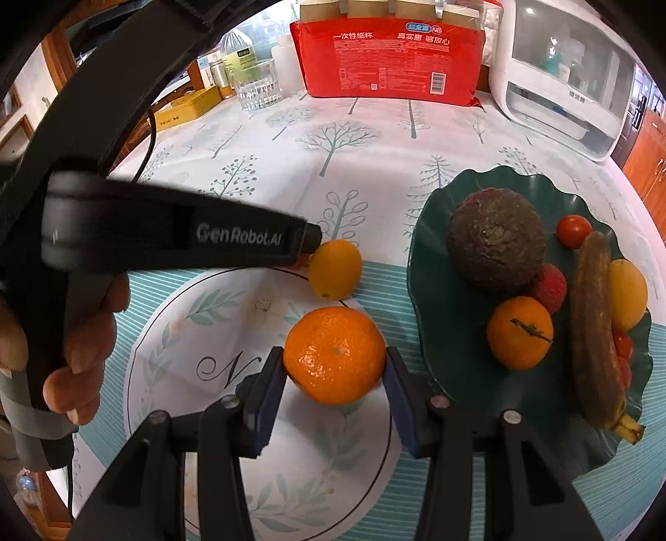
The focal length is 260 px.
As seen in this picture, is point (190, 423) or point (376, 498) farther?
point (376, 498)

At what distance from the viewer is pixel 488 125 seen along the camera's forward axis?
0.857 feet

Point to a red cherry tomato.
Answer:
(573, 231)

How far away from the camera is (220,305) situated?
16.6 cm

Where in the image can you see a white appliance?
[570, 79]

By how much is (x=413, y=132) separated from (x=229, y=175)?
218mm

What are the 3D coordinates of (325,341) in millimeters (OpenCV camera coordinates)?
(-3, 23, 105)

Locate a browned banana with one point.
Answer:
(591, 329)

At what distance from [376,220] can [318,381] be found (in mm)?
130

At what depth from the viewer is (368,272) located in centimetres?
16.5

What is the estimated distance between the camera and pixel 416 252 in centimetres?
13.6

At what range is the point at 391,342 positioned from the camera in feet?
0.462

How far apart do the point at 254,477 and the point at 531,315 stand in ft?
0.562

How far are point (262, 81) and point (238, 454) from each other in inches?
19.24

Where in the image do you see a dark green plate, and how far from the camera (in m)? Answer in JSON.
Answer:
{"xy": [433, 333], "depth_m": 0.116}

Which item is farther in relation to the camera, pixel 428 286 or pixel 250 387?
pixel 428 286

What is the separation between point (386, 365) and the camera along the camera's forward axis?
111 mm

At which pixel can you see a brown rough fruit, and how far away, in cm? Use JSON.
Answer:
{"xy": [498, 239], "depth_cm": 10.1}

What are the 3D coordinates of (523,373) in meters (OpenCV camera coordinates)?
(0.111, 0.051, 0.111)

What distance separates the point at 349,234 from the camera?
0.183 meters

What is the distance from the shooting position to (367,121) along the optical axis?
27.4cm

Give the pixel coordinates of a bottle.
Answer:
[238,54]
